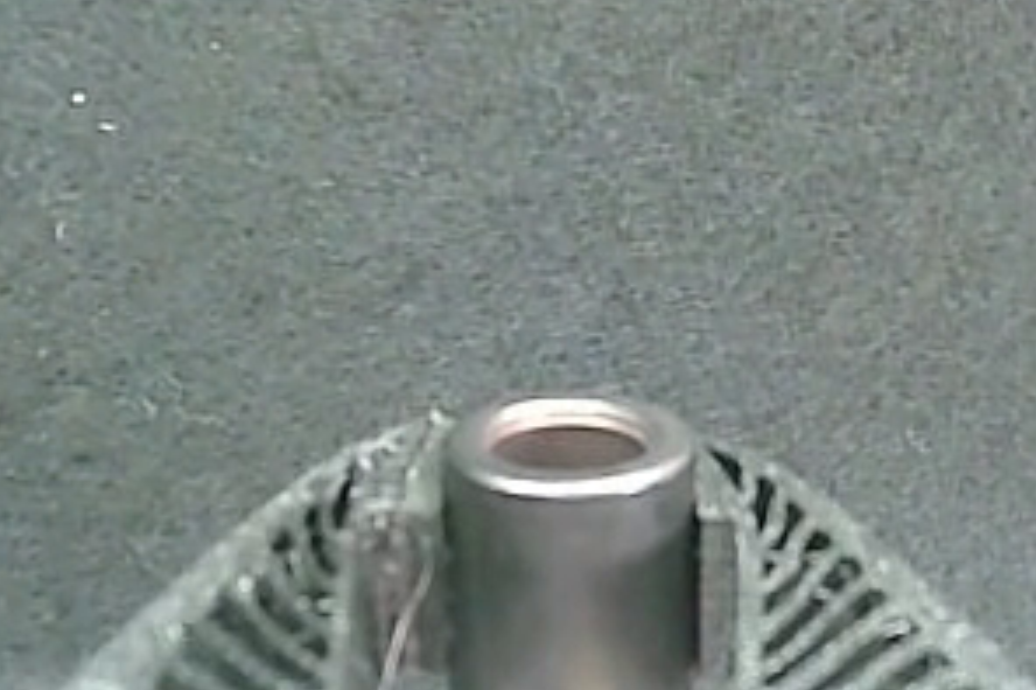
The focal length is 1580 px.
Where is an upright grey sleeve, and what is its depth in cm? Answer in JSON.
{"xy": [568, 688], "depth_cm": 12.1}
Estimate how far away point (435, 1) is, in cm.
19.1
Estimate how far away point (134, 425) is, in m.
0.168
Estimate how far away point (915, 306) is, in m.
0.210
